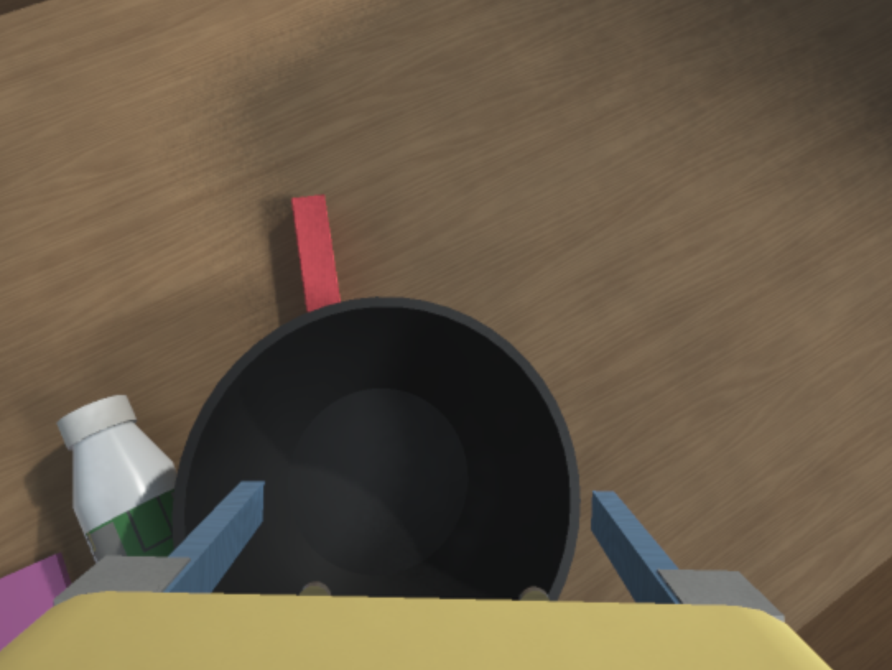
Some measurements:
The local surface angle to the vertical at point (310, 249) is 90°.
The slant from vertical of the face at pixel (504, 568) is 22°.
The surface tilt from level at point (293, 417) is 49°.
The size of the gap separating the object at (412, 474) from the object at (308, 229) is 0.022 m.
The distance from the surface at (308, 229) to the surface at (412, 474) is 0.140 m.
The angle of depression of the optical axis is 78°.
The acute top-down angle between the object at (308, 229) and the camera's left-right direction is 80°.
